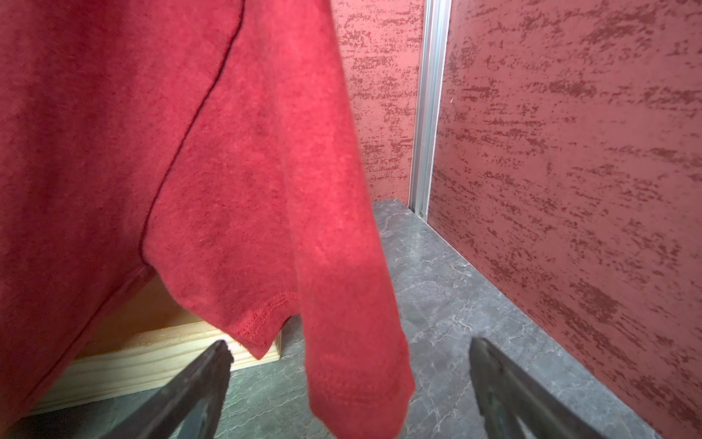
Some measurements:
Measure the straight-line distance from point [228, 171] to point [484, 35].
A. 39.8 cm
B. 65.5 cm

A.

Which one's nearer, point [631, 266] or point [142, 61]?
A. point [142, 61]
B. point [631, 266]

A.

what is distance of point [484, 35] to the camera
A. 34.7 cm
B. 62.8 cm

A.

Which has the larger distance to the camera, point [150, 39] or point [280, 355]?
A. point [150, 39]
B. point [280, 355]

B.

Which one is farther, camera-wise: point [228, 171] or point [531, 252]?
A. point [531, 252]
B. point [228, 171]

A.

